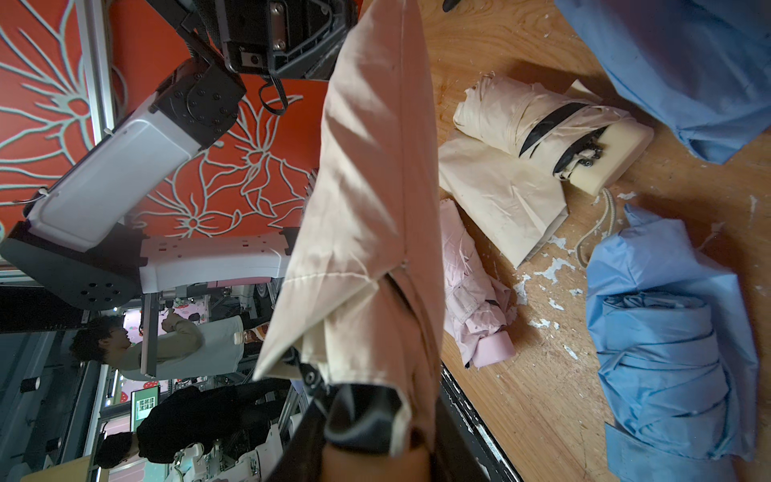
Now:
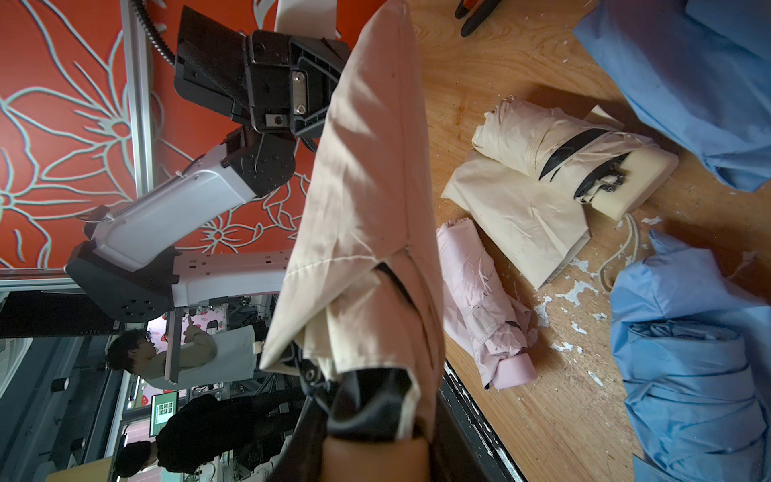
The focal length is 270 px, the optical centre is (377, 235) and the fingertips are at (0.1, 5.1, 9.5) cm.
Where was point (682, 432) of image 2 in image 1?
[650, 398]
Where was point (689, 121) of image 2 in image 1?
[665, 93]
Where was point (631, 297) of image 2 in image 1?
[606, 270]
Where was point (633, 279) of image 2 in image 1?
[608, 252]
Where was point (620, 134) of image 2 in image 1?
[598, 108]
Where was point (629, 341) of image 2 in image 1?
[603, 314]
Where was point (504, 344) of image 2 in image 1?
[484, 322]
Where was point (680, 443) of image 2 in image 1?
[649, 408]
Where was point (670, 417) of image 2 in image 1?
[640, 384]
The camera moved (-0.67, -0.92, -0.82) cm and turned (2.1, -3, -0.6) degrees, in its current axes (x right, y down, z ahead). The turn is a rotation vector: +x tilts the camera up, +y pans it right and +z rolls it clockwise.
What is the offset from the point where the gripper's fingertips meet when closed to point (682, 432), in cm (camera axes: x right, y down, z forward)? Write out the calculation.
In image 1: (650, 398)
Lens distortion: small
With the camera's turn undone = (650, 398) rotated by (-2.1, 3, 0.6) degrees = (686, 425)
Disparity in y = 425 - 432 = -7 px, too small to triangulate
Depth by eye: about 16.6 cm
Right of the camera: about 18.7 cm
Down from the camera: about 11.3 cm
Offset = (right, down, depth) - fingertips = (18.7, 11.3, 16.6) - (0.1, 5.1, 9.5) = (18.6, 6.2, 7.1) cm
Between the fingers? no
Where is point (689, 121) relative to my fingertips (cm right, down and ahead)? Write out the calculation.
In image 1: (665, 93)
Lens distortion: small
With the camera's turn undone = (665, 93) rotated by (-2.1, 3, 0.6) degrees = (693, 101)
Disparity in y = 101 - 121 = -20 px
Pixels from centre = 101 - 235 = -134 px
Depth = (focal length * move down - pixels from centre * move ahead) / disparity = (270 * (-0.92) - (-134) * (-0.82)) / (-20) = (-248.4 - 109.88) / (-20) = -358.28 / (-20) = 17.9 cm
Right of the camera: about 20.7 cm
Down from the camera: about -7.0 cm
Offset = (right, down, depth) - fingertips = (20.7, -7.0, 17.9) - (0.1, 5.1, 9.5) = (20.6, -12.1, 8.4) cm
Between the fingers? no
